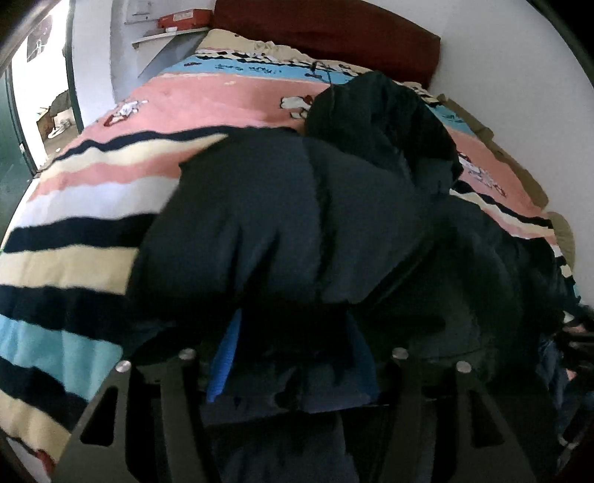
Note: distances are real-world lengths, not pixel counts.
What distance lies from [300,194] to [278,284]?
44 millimetres

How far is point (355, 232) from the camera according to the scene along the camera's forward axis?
0.112m

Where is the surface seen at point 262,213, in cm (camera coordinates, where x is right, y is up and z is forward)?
(-1.4, 1.7, 9.9)

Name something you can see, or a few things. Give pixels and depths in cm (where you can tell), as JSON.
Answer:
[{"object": "striped blanket", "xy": [92, 193]}, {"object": "open doorway", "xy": [44, 93]}, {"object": "orange-red box", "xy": [184, 19]}, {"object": "dark red headboard", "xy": [327, 33]}, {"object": "dark navy jacket", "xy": [281, 222], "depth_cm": 10.1}]

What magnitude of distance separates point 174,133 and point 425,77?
1663mm

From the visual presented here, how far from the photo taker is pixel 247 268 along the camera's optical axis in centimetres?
9.7

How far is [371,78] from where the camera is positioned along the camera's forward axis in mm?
277

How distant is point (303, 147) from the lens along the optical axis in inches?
5.05

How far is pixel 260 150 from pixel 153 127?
284 millimetres

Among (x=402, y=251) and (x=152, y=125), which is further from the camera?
(x=152, y=125)

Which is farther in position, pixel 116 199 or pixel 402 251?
pixel 116 199

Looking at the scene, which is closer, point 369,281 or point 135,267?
point 135,267

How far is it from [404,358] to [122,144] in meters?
0.370

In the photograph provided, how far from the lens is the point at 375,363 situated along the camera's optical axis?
6.7 centimetres

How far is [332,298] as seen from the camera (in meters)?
0.106

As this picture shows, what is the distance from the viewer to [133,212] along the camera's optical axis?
0.557ft

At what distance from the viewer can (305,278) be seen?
0.103m

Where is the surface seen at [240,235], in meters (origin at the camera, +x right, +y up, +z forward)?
(-0.023, 0.006, 0.095)
